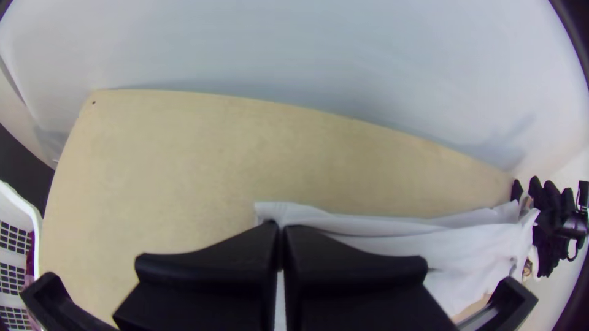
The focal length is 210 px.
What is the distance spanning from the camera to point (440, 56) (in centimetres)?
19.4

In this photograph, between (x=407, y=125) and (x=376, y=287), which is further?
(x=407, y=125)

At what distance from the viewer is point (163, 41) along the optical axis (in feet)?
0.650

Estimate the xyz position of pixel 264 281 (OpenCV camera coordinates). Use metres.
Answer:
(-0.003, 0.025, 0.042)

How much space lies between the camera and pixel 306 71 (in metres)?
0.251

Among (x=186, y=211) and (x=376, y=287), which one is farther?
(x=186, y=211)

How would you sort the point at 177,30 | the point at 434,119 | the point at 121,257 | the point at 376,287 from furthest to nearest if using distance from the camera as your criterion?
the point at 434,119 → the point at 177,30 → the point at 121,257 → the point at 376,287

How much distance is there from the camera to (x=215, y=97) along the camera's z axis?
264mm

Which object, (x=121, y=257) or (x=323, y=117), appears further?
(x=323, y=117)

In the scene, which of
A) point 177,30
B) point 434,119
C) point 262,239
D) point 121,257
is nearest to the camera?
point 262,239

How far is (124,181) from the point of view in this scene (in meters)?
0.199

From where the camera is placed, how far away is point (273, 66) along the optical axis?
246mm

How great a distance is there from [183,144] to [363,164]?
0.737ft

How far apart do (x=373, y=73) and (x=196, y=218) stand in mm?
281

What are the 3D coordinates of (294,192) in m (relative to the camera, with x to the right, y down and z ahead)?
(0.016, 0.025, 0.230)

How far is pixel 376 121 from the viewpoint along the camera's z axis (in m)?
0.326

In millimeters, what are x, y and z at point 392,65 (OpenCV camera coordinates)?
(150, -137, 227)

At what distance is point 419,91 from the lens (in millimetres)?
257

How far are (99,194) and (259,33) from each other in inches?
10.60

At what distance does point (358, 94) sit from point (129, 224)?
34.0 cm

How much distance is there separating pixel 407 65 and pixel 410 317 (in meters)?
0.295

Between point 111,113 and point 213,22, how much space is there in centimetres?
19.4

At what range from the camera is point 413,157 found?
285 mm
